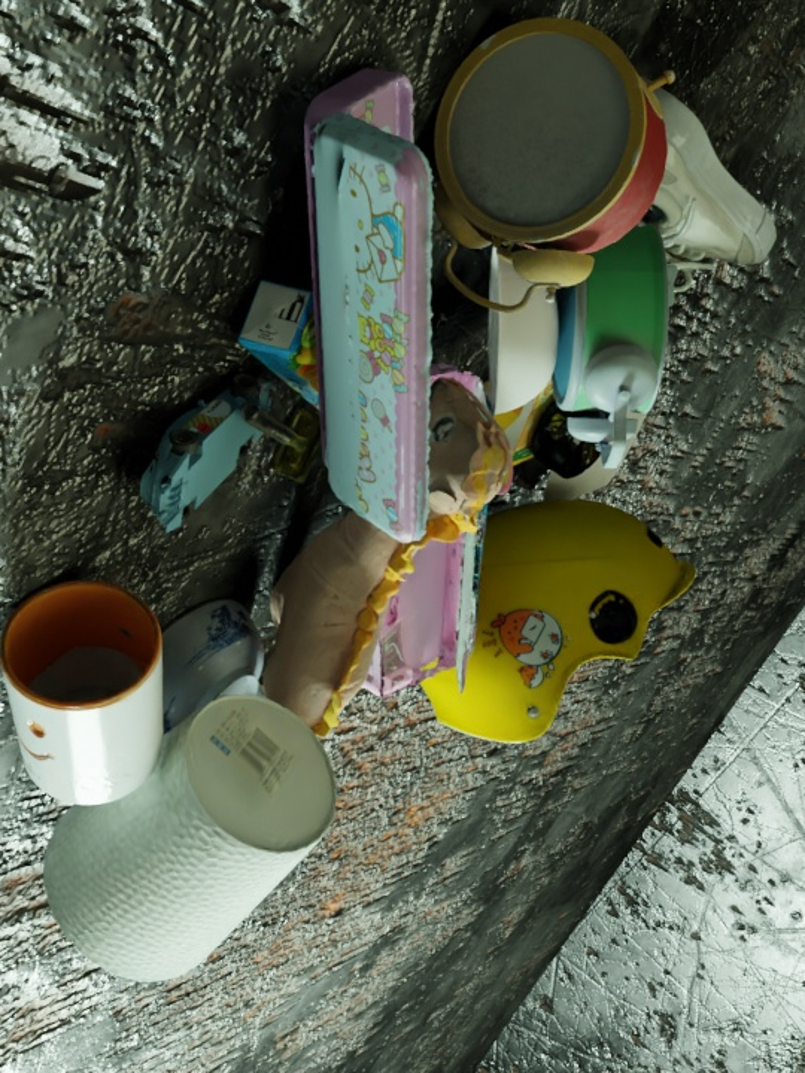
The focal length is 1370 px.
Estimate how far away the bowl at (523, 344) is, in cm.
87.4
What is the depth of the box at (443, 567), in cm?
91.3
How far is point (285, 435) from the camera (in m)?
0.758
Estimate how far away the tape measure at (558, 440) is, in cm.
102.1
